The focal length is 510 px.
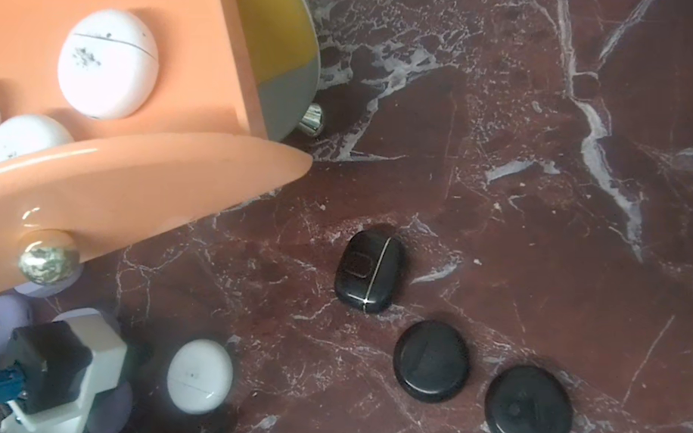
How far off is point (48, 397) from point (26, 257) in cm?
8.5

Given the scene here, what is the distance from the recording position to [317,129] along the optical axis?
16.24 inches

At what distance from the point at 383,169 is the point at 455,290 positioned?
10.4 cm

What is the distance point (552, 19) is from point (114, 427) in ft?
1.445

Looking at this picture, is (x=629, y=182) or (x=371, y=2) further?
(x=371, y=2)

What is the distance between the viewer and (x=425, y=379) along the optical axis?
315mm

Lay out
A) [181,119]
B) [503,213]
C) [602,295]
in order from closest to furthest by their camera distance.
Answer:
[181,119] → [602,295] → [503,213]

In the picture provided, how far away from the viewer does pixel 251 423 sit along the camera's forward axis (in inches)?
14.14

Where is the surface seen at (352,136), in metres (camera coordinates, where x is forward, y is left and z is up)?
(0.415, -0.004, 0.059)

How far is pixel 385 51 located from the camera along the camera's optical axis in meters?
0.432

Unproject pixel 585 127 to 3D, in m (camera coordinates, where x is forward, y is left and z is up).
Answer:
(0.361, -0.167, 0.057)

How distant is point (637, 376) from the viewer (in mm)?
302

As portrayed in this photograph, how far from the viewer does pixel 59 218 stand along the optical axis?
199 millimetres

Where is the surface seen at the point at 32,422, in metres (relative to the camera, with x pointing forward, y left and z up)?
(0.249, 0.157, -0.096)

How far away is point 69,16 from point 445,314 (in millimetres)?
277

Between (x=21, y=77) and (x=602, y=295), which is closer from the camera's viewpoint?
(x=21, y=77)

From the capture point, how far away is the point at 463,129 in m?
0.388

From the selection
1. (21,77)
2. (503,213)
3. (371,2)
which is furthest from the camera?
(371,2)

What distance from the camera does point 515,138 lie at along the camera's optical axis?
37.4cm

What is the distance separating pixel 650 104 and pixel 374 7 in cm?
22.9

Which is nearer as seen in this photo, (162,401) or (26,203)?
(26,203)

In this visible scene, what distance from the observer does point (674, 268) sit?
316mm

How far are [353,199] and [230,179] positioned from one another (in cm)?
19.7
